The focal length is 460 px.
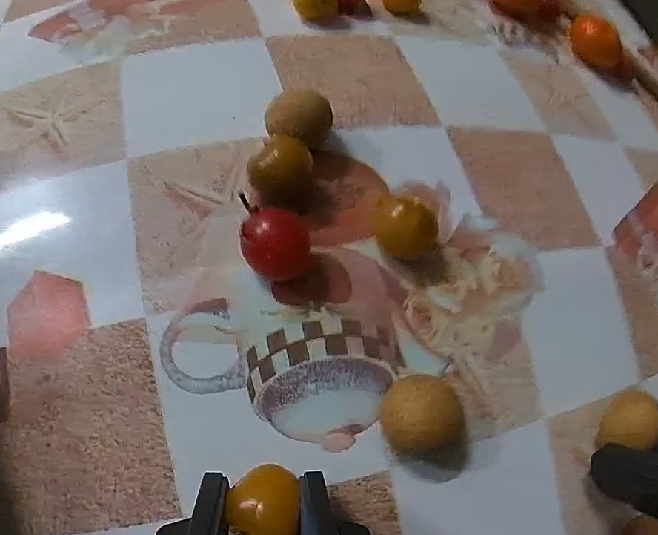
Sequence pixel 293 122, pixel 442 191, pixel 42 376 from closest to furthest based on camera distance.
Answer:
1. pixel 42 376
2. pixel 293 122
3. pixel 442 191

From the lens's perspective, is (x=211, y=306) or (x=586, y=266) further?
(x=586, y=266)

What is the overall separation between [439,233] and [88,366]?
131 millimetres

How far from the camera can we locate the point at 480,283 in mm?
166

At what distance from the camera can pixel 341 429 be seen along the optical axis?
0.134 meters

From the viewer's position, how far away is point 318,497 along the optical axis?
9.9 cm

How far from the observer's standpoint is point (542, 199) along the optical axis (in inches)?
7.53

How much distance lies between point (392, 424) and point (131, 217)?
0.109m

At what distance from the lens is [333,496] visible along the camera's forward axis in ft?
0.413

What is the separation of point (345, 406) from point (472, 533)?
0.063m

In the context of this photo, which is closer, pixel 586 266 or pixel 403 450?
pixel 403 450

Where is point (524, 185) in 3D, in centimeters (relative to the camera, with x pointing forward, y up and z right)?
(19.2, 4.0, 8.8)

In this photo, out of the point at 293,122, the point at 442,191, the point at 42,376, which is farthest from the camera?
the point at 442,191

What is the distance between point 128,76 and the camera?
174 millimetres

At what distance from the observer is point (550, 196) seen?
0.194m

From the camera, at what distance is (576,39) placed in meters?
0.250

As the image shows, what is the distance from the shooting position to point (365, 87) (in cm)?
19.4

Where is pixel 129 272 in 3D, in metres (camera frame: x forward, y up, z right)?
(0.140, 0.000, -0.065)

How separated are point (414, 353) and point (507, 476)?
5.5 cm

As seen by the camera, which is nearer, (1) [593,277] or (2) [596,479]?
(2) [596,479]

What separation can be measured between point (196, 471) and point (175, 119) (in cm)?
13.1

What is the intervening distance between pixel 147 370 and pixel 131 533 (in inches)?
2.00

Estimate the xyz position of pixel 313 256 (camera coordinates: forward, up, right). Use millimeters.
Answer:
(155, 4, -5)
